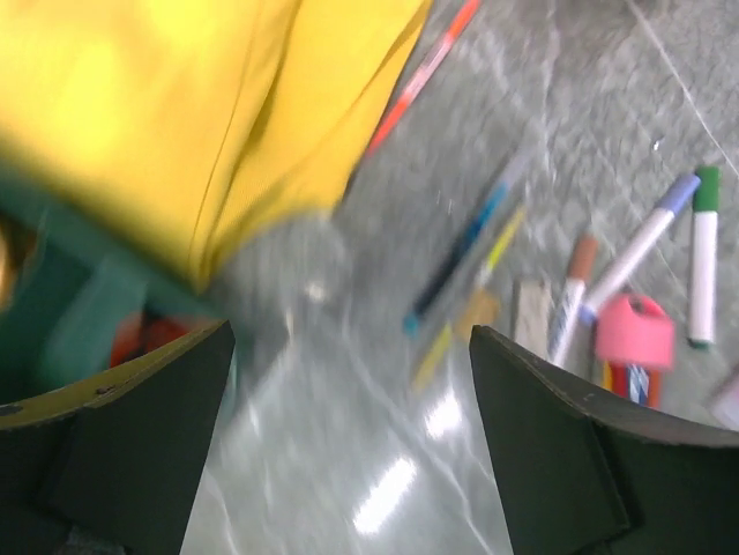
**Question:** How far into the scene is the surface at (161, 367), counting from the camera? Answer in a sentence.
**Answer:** The estimated depth of the surface at (161, 367) from the camera is 10.3 centimeters.

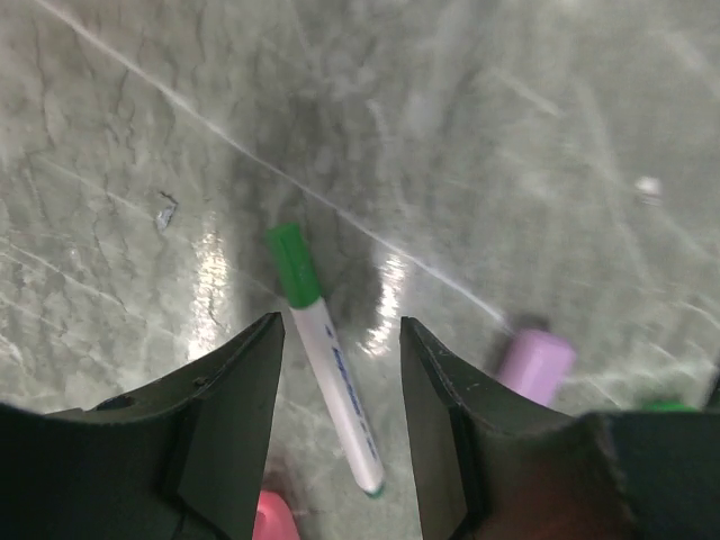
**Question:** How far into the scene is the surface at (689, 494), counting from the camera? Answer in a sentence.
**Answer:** The estimated depth of the surface at (689, 494) from the camera is 3.0 centimeters.

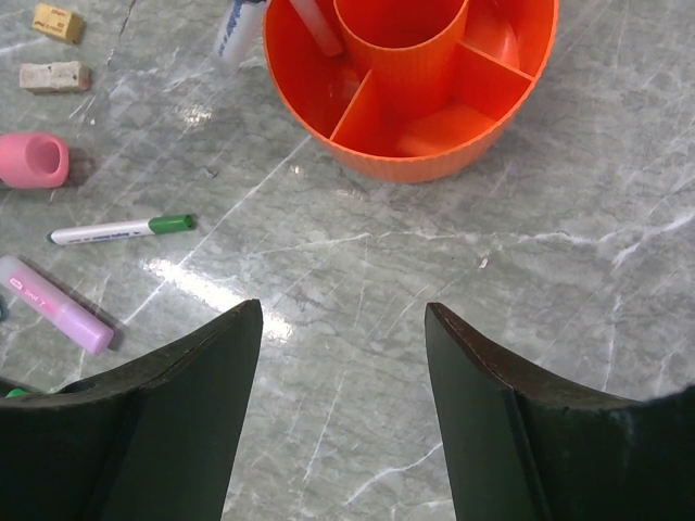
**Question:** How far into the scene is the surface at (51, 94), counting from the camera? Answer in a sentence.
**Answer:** The estimated depth of the surface at (51, 94) from the camera is 35.3 centimeters.

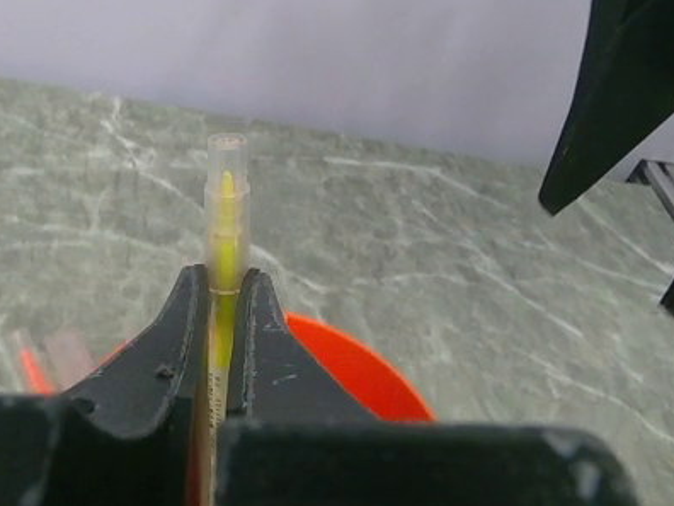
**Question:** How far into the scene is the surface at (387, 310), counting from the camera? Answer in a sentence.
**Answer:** The estimated depth of the surface at (387, 310) from the camera is 44.2 centimeters.

